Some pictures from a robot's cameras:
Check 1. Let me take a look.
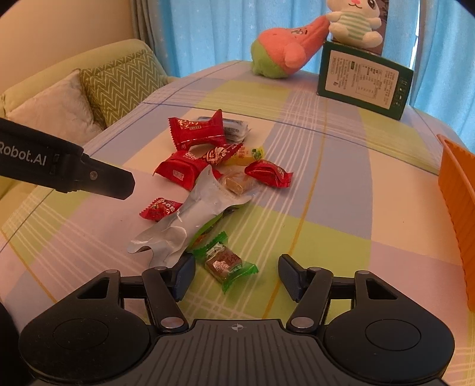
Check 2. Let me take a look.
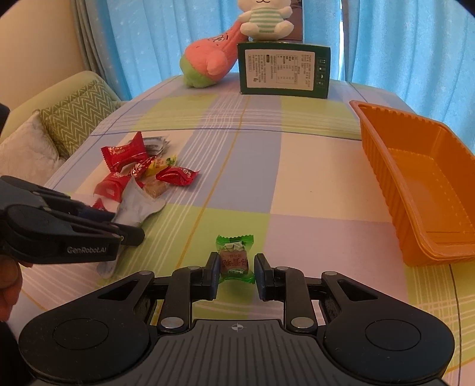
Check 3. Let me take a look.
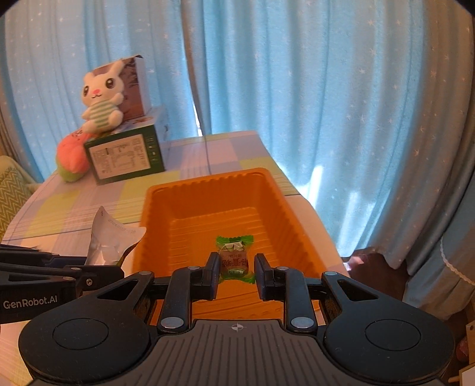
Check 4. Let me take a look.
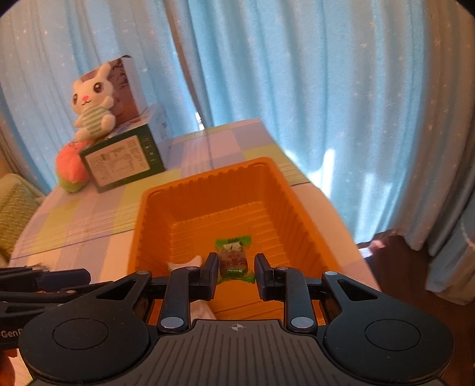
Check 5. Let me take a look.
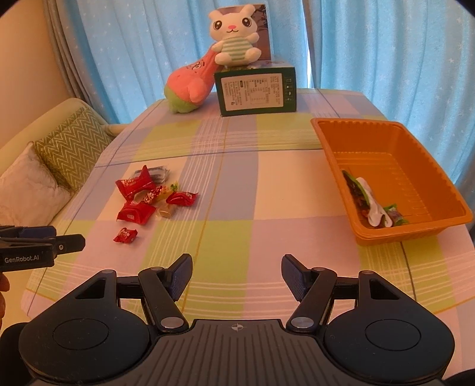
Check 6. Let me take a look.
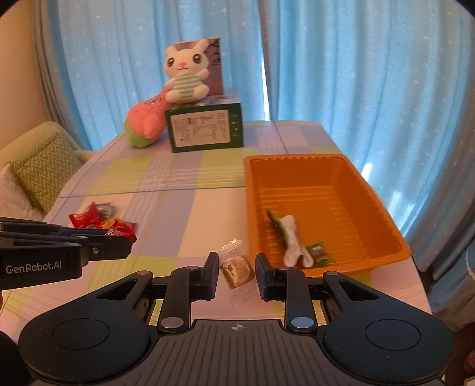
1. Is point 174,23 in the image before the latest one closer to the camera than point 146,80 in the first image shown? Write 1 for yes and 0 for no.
1
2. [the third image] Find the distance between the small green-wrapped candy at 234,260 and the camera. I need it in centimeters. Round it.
14
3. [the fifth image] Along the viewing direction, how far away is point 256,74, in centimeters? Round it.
48
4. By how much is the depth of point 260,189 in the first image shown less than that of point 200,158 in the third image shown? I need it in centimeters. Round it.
36
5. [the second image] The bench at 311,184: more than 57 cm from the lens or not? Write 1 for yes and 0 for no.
0
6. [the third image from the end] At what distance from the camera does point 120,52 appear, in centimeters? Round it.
59
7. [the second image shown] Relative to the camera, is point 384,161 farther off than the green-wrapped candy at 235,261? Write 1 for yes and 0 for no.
1
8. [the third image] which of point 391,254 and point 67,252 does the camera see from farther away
point 391,254
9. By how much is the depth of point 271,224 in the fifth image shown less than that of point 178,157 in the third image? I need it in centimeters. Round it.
29
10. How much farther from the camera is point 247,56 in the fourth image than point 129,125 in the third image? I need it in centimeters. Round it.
9
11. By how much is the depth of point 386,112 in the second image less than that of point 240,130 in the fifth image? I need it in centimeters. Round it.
23
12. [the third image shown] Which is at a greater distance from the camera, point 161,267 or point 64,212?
point 64,212
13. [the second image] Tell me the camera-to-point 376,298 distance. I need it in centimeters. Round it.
6
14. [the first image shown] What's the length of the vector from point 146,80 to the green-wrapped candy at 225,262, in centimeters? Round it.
110
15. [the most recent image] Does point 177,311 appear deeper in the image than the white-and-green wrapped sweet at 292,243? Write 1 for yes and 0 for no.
0
